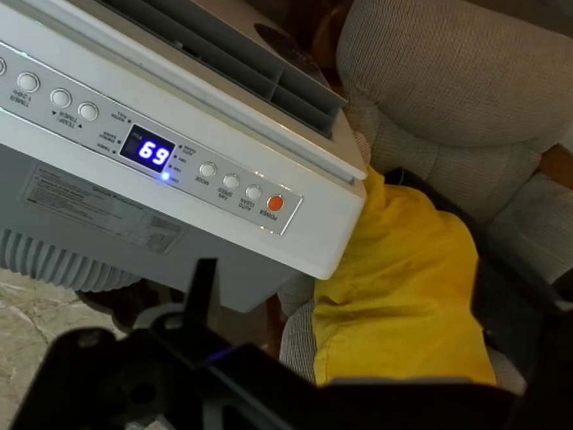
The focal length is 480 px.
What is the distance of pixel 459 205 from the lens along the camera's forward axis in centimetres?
101.4

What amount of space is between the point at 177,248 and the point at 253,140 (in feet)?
0.502

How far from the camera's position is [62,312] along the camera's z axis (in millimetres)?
826

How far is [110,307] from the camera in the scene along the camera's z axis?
873mm

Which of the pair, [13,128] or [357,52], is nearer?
[13,128]

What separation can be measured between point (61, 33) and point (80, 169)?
0.111 m

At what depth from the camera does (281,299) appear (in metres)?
0.884

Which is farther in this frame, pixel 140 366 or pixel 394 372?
pixel 394 372

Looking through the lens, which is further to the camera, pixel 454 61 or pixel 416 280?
pixel 454 61

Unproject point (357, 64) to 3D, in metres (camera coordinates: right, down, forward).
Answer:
(0.114, -0.244, 0.777)

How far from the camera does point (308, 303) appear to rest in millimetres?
870

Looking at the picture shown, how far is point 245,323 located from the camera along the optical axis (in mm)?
1685

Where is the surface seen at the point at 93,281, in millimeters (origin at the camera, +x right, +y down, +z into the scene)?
(-294, 102, 710)

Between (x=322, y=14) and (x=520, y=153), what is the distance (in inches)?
19.16

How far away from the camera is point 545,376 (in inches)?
3.62

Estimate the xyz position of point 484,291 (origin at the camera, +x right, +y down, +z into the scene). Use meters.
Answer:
(0.064, 0.025, 0.158)

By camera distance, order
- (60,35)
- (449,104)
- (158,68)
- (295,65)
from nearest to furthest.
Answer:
(60,35) < (158,68) < (295,65) < (449,104)

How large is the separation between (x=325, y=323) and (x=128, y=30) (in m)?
0.474

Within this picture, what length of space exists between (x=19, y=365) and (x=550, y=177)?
109.0cm

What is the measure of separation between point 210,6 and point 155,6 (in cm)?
13.2

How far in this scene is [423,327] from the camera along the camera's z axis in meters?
0.643

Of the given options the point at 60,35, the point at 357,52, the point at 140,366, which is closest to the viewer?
the point at 140,366

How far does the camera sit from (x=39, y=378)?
0.092m
